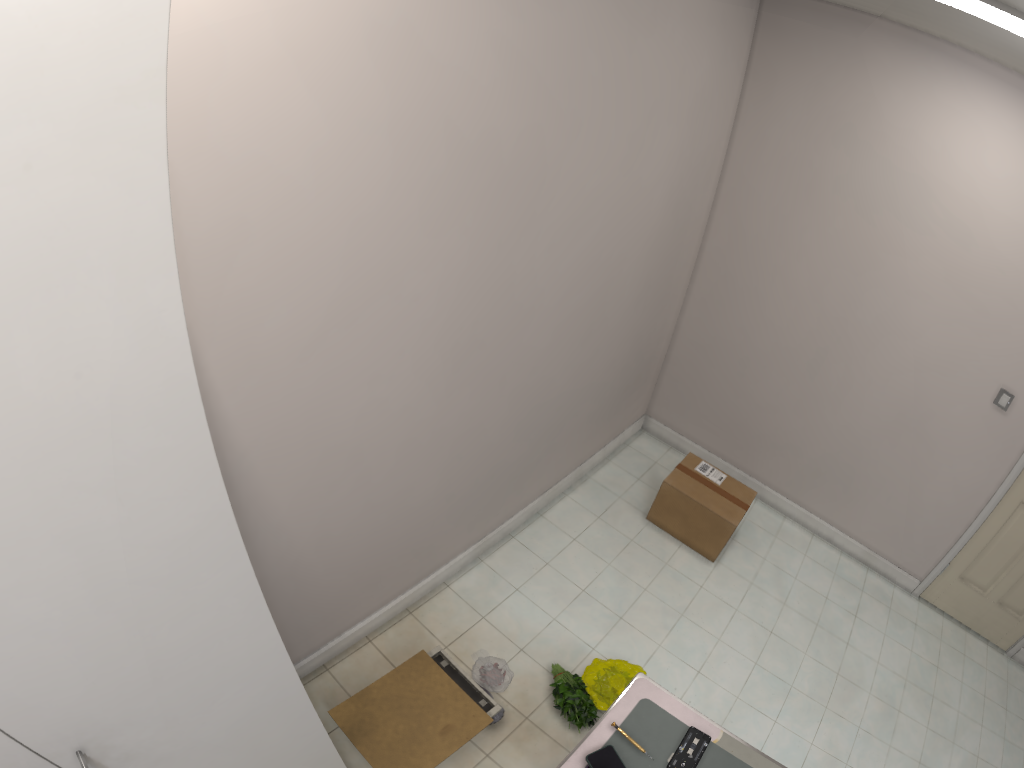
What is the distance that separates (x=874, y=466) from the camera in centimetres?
211.4

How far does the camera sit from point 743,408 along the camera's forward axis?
2.552m

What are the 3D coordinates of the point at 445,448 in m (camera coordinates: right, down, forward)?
(-0.201, 0.195, 1.533)

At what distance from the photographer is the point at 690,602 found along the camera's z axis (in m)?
2.009

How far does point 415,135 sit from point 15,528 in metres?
0.915

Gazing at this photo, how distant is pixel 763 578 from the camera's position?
2150 millimetres

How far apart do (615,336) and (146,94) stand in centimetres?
199.8

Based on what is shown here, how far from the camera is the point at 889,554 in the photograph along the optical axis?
2.147 m

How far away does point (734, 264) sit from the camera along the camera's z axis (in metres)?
2.331

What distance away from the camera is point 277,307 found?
87.3 centimetres

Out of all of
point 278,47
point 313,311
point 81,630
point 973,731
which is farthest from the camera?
point 973,731

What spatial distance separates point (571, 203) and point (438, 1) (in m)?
0.745

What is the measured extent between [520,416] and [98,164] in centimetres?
162.3

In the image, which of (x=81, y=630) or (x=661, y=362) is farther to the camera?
(x=661, y=362)

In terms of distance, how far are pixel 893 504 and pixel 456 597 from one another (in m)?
2.208

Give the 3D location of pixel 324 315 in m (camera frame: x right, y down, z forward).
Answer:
(-0.374, -0.137, 0.968)

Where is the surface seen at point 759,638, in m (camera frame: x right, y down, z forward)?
(1.079, 1.109, 1.860)

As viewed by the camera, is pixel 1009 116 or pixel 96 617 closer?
pixel 96 617

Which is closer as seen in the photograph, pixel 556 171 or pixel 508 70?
pixel 508 70

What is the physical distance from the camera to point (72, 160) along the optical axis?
210mm

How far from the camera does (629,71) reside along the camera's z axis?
1304 millimetres

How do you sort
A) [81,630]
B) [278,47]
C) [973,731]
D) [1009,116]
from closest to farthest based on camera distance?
[81,630] → [278,47] → [1009,116] → [973,731]

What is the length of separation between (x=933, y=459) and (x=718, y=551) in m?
1.198
